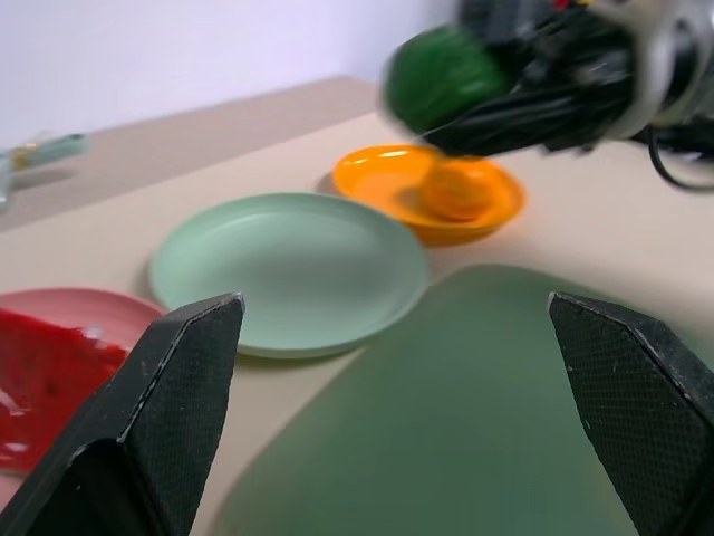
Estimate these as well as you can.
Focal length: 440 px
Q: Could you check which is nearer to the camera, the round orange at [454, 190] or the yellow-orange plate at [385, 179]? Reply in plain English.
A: Comparing the round orange at [454, 190] with the yellow-orange plate at [385, 179], the nearer to the camera is the round orange.
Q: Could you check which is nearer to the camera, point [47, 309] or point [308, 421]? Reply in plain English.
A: Comparing point [47, 309] with point [308, 421], the nearer to the camera is point [308, 421].
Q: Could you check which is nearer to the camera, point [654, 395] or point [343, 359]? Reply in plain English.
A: Comparing point [654, 395] with point [343, 359], the nearer to the camera is point [654, 395].
